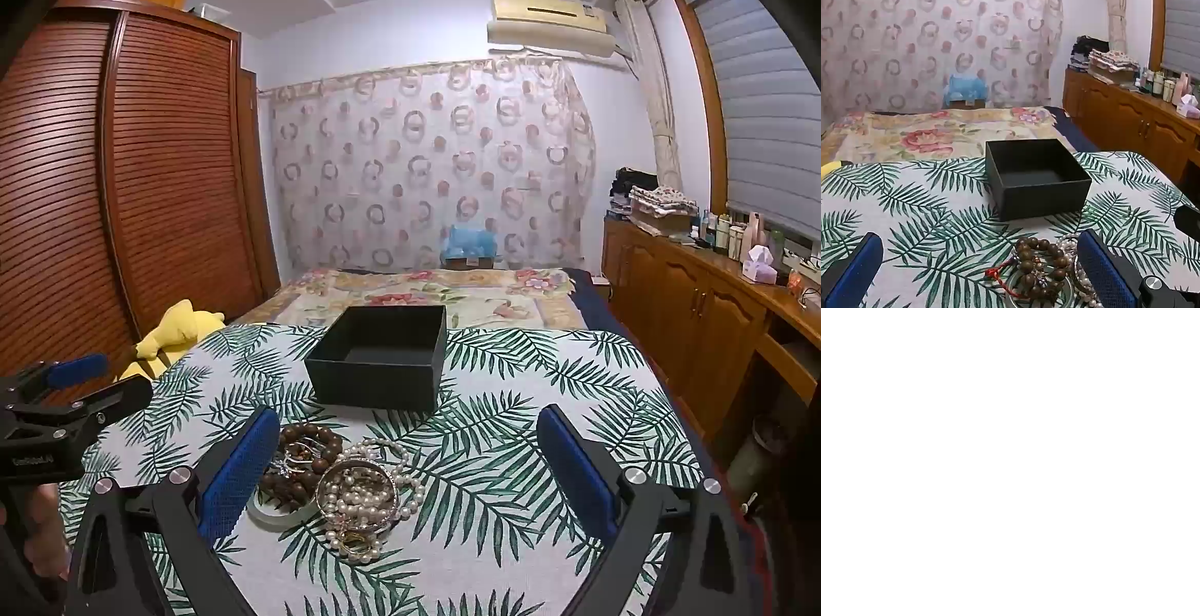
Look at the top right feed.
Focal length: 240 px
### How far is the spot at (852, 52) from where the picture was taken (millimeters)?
1654 millimeters

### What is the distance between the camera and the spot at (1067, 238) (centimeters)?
29.7 centimeters

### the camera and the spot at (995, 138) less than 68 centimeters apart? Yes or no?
no

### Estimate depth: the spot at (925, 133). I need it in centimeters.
122.4 centimeters

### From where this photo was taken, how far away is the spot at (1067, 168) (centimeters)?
38.5 centimeters

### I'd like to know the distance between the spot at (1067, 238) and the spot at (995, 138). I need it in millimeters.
968 millimeters

